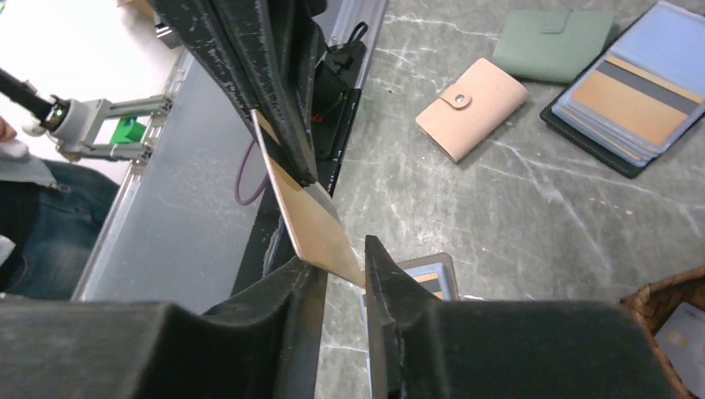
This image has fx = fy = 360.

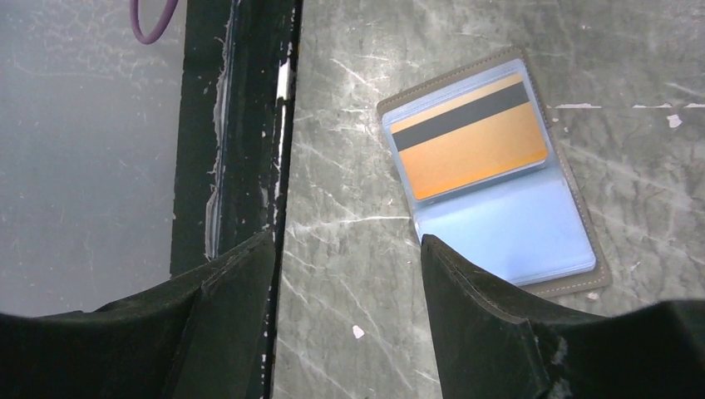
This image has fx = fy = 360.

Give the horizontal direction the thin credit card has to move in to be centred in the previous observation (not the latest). left
